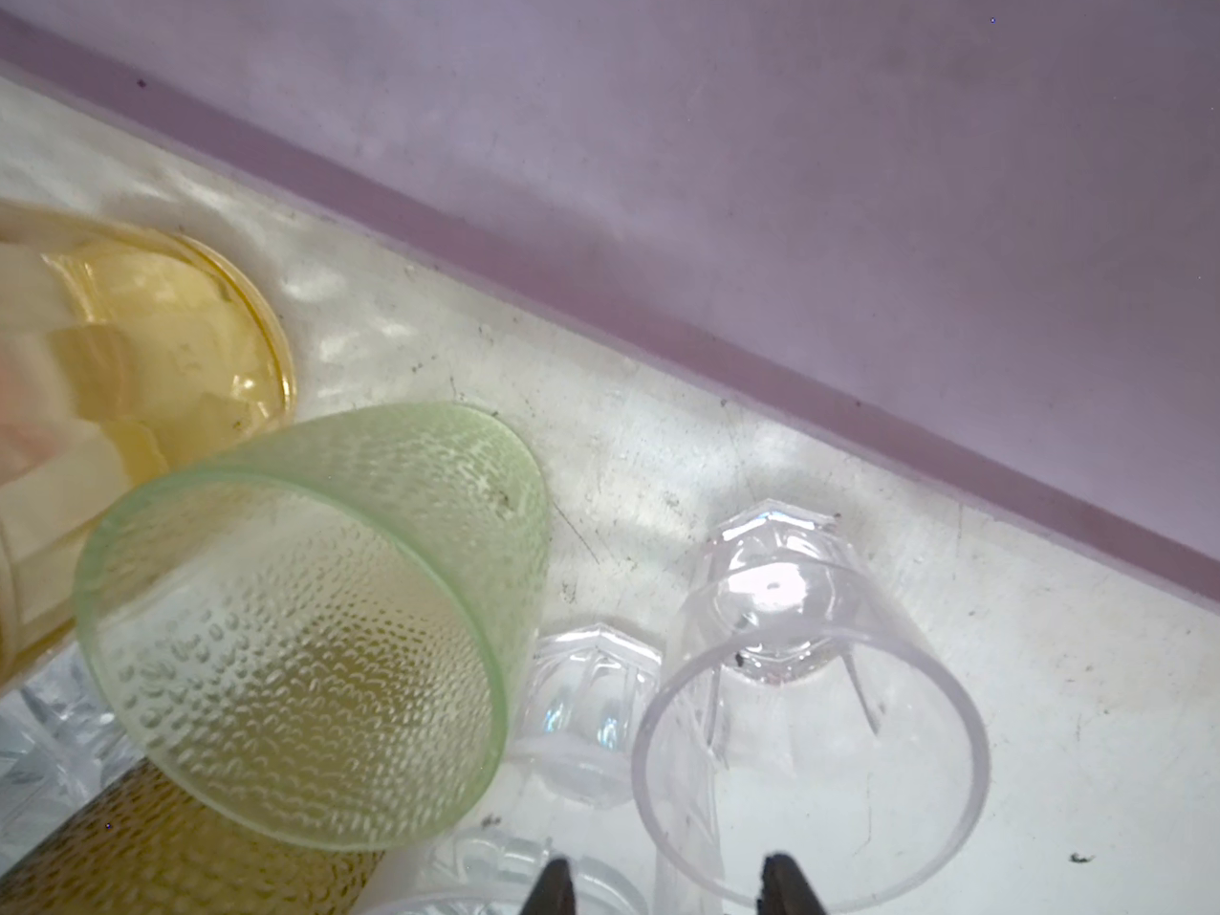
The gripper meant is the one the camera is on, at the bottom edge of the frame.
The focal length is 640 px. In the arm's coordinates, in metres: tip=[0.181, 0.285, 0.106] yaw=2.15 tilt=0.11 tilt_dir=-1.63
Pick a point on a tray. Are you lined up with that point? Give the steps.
Tray: at (985, 207)
Where the gripper would land: (700, 580)
Offset right in the picture ≈ 0.059 m
Offset up in the picture ≈ 0.089 m
Picture right, in the arm's axes = (cos(yaw), sin(yaw)) = (cos(2.15), sin(2.15)) = (-0.547, 0.837)
Picture up, in the arm's axes = (-sin(yaw), cos(yaw)) = (-0.837, -0.547)
Move = offset right · picture right + offset up · picture up = 0.059 · (-0.547, 0.837) + 0.089 · (-0.837, -0.547) = (-0.107, 0.001) m
Target = tip + move = (0.181, 0.285) + (-0.107, 0.001) = (0.074, 0.286) m
Distance to move = √((-0.107)² + 0.001²) = 0.107 m
Lined up (within 0.02 m)? 0.107 ≥ 0.02, so no
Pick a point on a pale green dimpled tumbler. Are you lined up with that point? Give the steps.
Pale green dimpled tumbler: at (303, 602)
Where the gripper would land: (700, 580)
Offset right in the picture ≈ -0.092 m
Offset up in the picture ≈ 0.009 m, ignoring height (the point only appears below the landing spot because of the viewpoint)
Picture right, in the arm's axes = (cos(yaw), sin(yaw)) = (cos(2.15), sin(2.15)) = (-0.547, 0.837)
Picture up, in the arm's axes = (-sin(yaw), cos(yaw)) = (-0.837, -0.547)
Move = offset right · picture right + offset up · picture up = -0.092 · (-0.547, 0.837) + 0.009 · (-0.837, -0.547) = (0.043, -0.082) m
Target = tip + move = (0.181, 0.285) + (0.043, -0.082) = (0.224, 0.203) m
Distance to move = √(0.043² + (-0.082)²) = 0.093 m
Lined up (within 0.02 m)? 0.093 ≥ 0.02, so no
